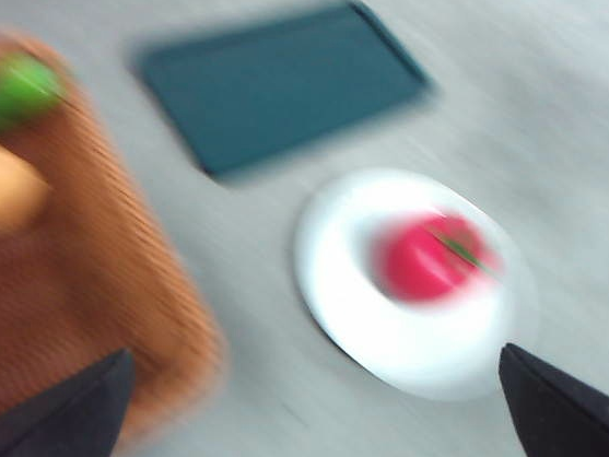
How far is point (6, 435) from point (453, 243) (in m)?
0.311

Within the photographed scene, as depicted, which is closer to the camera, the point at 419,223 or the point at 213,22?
the point at 419,223

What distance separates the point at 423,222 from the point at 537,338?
0.151m

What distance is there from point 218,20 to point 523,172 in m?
0.343

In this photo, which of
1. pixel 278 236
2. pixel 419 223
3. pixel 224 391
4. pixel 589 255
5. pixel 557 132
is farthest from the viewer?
pixel 557 132

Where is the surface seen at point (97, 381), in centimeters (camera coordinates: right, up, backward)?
(-4.3, -3.2, -10.5)

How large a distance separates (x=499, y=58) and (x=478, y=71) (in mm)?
44

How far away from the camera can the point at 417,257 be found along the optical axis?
34.6cm

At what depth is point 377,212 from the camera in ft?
1.402

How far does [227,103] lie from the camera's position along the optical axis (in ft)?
1.476

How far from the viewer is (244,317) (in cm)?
35.8

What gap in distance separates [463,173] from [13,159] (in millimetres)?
374

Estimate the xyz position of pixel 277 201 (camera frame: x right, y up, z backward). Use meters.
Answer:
(-0.023, 0.022, -0.415)

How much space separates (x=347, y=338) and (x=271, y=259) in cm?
8.4

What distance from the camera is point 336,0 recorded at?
0.569 meters

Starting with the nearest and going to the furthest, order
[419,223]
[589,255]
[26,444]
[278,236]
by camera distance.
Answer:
[26,444] < [419,223] < [278,236] < [589,255]

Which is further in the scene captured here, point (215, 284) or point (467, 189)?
point (467, 189)

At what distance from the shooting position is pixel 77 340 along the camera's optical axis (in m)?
0.314

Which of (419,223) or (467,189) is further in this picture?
(467,189)

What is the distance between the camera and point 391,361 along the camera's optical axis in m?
0.365

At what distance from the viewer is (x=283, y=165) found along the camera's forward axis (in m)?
0.434

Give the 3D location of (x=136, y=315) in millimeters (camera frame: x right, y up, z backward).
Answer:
(-107, -56, -320)

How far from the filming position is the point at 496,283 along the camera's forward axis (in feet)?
1.371
